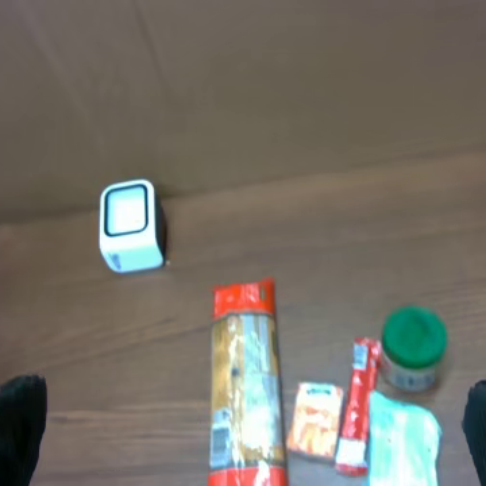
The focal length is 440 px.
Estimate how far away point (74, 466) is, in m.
0.521
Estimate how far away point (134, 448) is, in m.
0.521
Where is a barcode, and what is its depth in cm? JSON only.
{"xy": [359, 351], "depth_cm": 53.8}
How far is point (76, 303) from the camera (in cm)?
68.1
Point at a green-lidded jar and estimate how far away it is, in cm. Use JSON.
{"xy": [413, 332], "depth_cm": 46.2}
